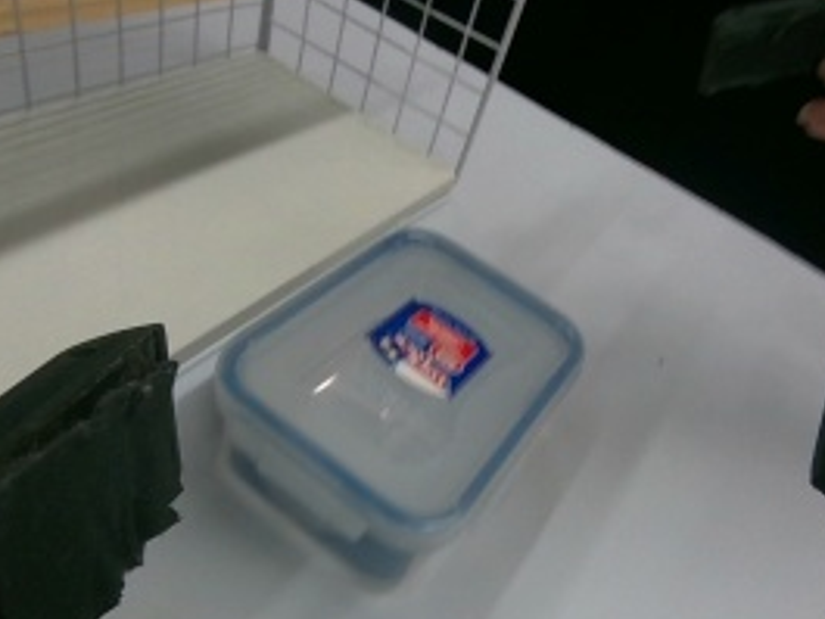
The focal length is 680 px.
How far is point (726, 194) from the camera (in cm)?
70.2
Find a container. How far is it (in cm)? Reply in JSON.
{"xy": [400, 387], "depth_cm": 21.8}
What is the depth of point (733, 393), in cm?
35.2
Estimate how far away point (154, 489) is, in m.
0.08
